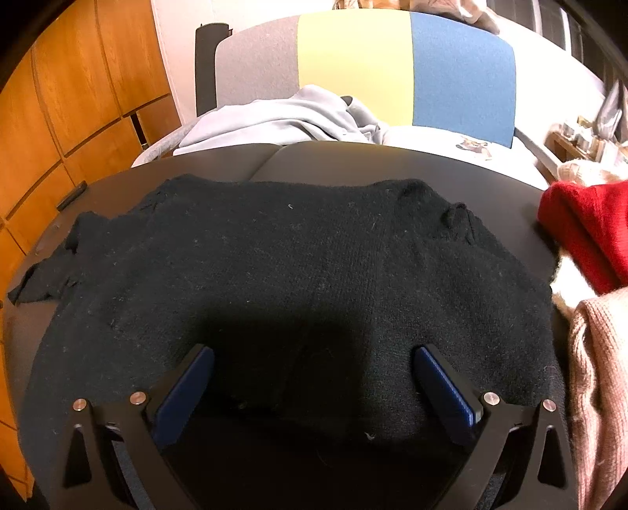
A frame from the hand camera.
**Identify whichever of point (459,188) and point (439,390) lies farther from the camera. Tell me briefly.**
It would be point (459,188).

**Say the depth of point (218,79). Tell me briefly.**
Close to 70.1 cm.

**Estimate the distance from the camera to point (446,383). Tell me briefly.**
I'd say 7.0 cm.

**I'd like to know which is nearer the camera: point (283,163) or point (128,191). Tell me briefly.**
Point (283,163) is the nearer one.

**In the actual world, point (128,191) is how far from point (439,390)? Tell me briefly.**
roughly 49.0 cm

**Taking depth into account, what's the distance between point (283,163) and point (446,383)? Tell me briefly.**
They're about 28.3 cm apart.

**Need depth of point (512,248) from the camera. Tell me briefly.**
Around 16.1 cm.

